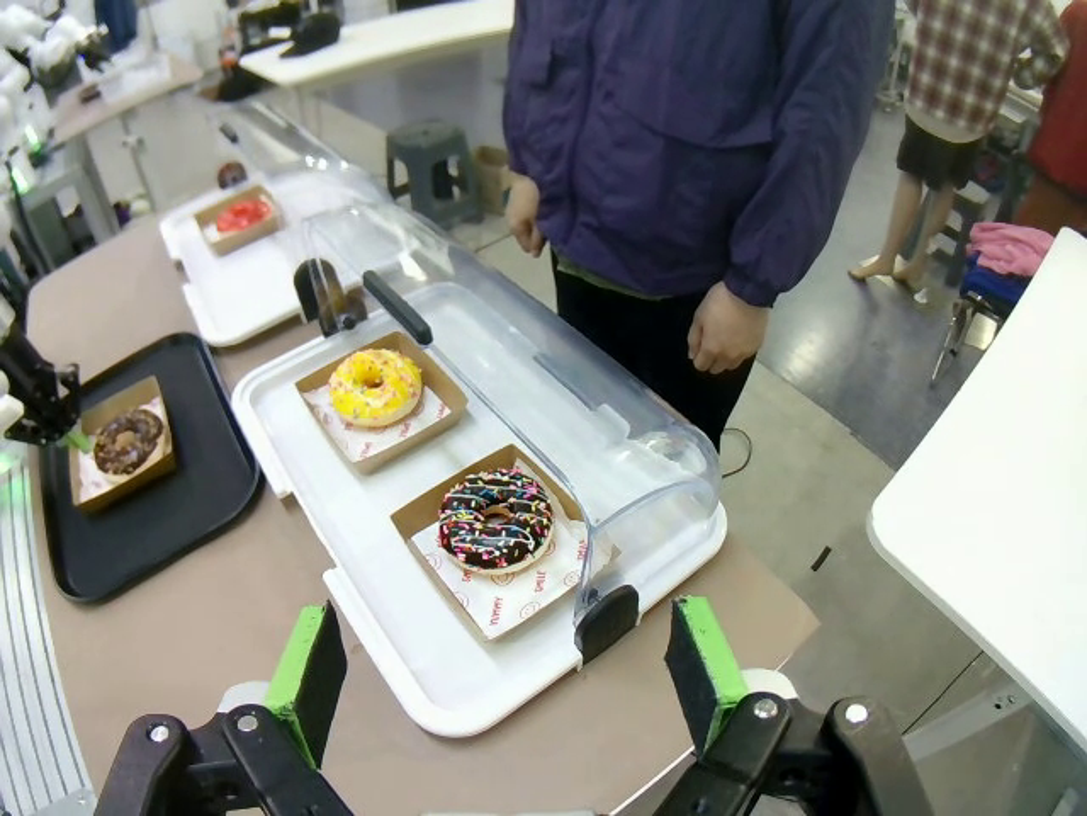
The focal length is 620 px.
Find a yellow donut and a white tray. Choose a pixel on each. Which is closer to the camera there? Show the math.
Yellow donut: pixel (376, 386), depth: about 61.2 cm
White tray: pixel (454, 680), depth: about 42.9 cm
Compare the depths: 42.9 < 61.2
Answer: white tray
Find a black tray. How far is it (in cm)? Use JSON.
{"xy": [111, 548], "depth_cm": 50.5}
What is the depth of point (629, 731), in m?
0.407
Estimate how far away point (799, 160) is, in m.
0.509
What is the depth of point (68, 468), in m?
0.570
